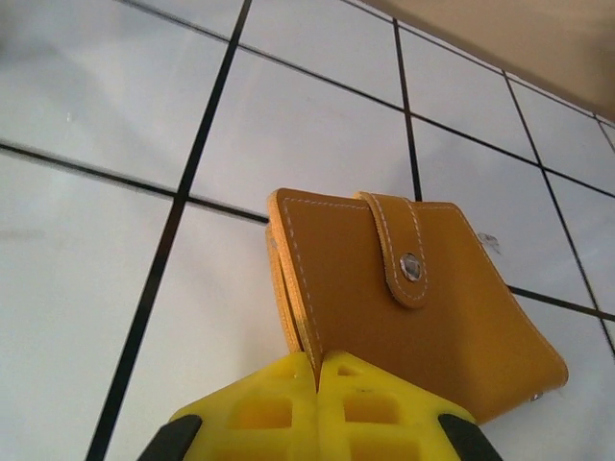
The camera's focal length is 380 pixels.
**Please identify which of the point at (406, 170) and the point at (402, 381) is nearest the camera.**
the point at (402, 381)

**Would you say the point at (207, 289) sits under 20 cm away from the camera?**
yes

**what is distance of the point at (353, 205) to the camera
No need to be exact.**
12 cm

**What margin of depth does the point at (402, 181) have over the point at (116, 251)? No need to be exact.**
7 cm

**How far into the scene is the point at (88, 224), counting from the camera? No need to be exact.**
11 cm

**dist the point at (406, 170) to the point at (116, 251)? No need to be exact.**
13 cm

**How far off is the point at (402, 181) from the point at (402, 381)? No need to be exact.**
12 cm

